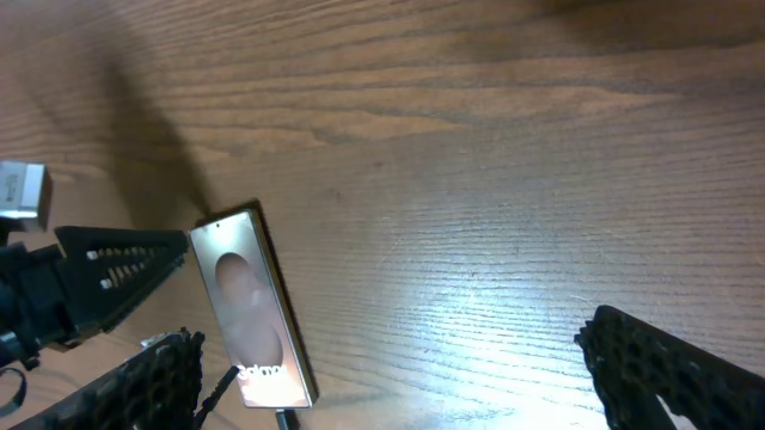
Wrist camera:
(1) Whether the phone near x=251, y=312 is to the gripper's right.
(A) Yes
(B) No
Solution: B
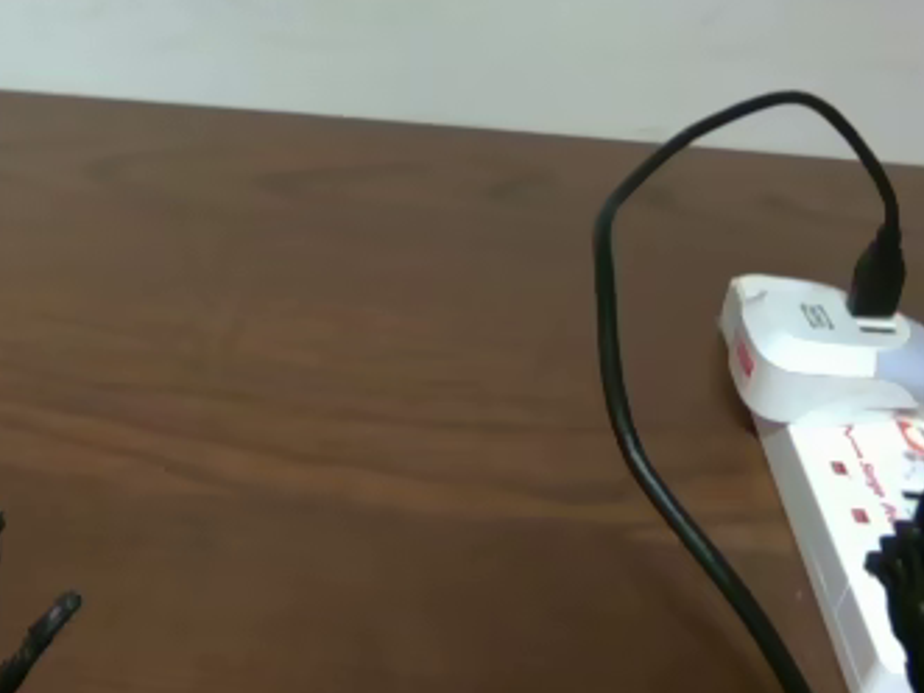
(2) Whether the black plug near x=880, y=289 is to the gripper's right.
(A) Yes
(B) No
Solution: A
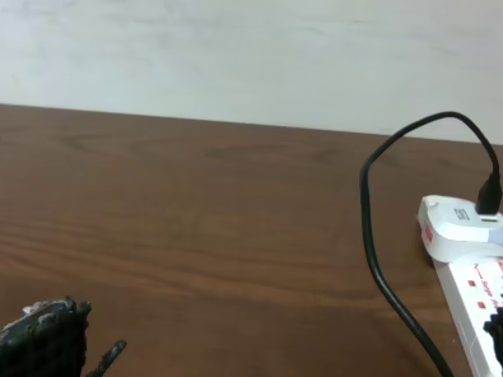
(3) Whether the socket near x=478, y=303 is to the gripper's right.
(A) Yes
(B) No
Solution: A
